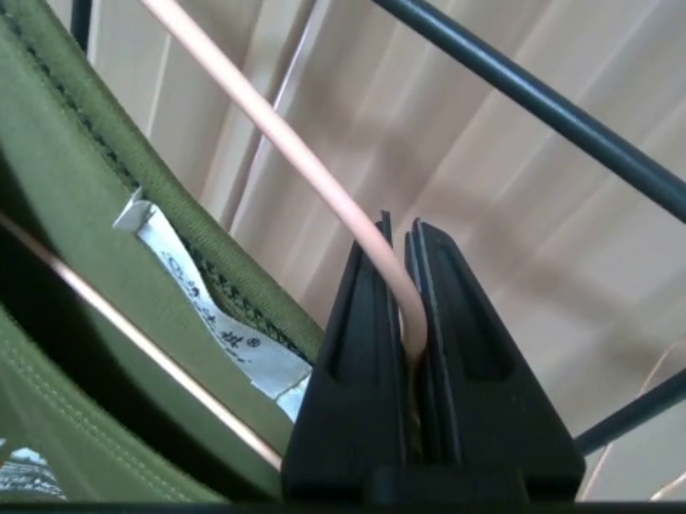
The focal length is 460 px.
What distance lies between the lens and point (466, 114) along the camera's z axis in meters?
0.60

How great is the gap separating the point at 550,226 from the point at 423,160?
0.664 ft

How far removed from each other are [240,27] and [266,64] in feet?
0.19

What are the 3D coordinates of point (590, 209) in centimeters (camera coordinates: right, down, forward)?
(33.1, -6.4, 60.5)

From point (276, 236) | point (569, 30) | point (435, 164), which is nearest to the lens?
point (569, 30)

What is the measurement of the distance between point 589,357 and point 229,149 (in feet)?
2.28

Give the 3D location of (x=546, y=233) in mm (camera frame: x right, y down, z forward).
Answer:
(290, -34, 650)

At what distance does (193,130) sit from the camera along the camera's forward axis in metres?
0.80

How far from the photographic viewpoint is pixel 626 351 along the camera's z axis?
0.71 m

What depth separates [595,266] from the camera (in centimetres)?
64.7

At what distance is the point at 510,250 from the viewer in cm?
69.0

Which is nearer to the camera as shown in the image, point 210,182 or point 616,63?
point 616,63

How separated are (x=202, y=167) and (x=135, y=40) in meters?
0.23

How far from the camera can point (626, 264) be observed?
0.63 meters

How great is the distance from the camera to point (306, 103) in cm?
68.7

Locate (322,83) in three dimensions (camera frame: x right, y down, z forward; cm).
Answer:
(-2.9, -24.5, 66.0)

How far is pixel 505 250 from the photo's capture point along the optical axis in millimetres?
694

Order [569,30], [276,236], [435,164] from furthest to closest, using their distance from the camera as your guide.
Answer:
[276,236], [435,164], [569,30]

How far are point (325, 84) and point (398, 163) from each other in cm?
15.1

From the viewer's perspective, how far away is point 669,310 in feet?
2.10

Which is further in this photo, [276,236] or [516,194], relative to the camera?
[276,236]

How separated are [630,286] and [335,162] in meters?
0.47

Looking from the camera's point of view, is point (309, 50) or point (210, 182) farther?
point (210, 182)
